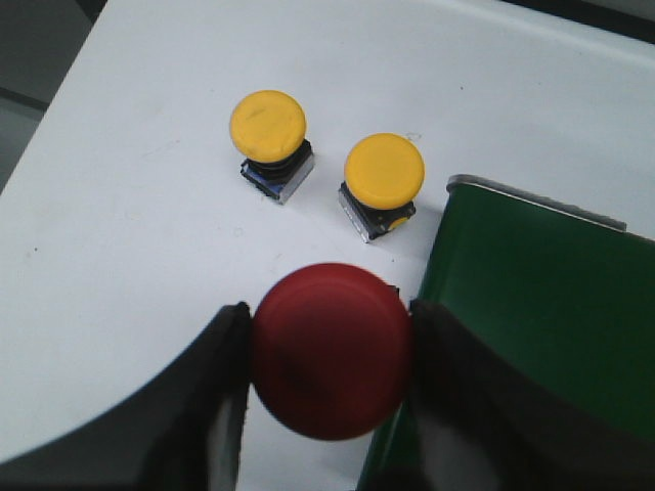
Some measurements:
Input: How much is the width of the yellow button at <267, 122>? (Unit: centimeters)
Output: 3.7cm
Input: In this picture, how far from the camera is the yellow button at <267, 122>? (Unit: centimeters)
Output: 24.6cm
